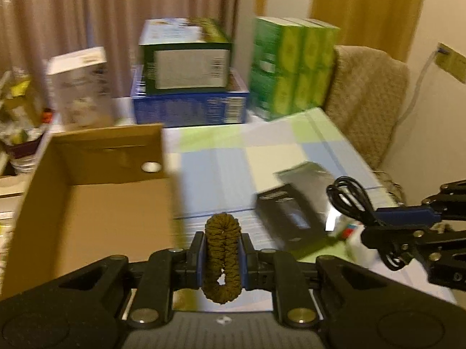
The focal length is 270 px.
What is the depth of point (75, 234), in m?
0.405
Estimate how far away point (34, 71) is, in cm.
128.2
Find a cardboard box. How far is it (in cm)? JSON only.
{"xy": [173, 110], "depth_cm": 61.6}
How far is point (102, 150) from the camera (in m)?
0.440
